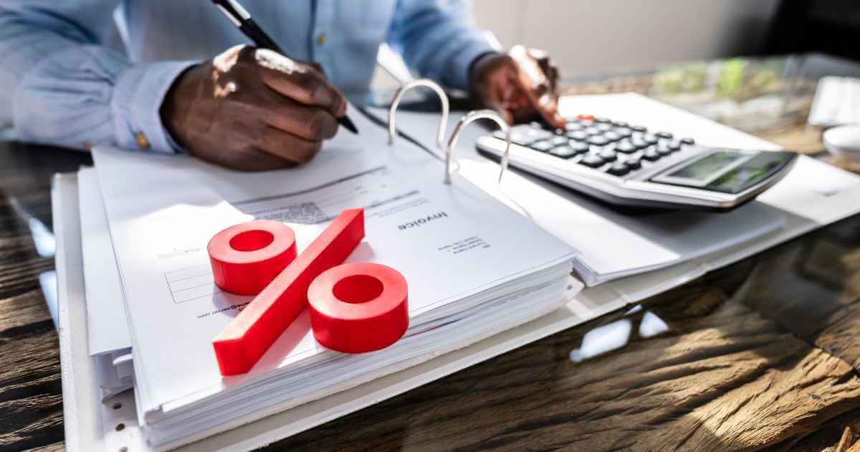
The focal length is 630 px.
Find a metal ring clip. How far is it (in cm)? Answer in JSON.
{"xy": [463, 125], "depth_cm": 36.7}
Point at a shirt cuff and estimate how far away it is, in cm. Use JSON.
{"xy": [145, 105], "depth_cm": 40.8}
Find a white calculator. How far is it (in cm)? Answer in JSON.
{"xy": [640, 163], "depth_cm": 38.8}
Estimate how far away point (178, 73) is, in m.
0.41
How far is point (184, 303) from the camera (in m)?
0.26
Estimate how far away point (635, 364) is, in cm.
28.4
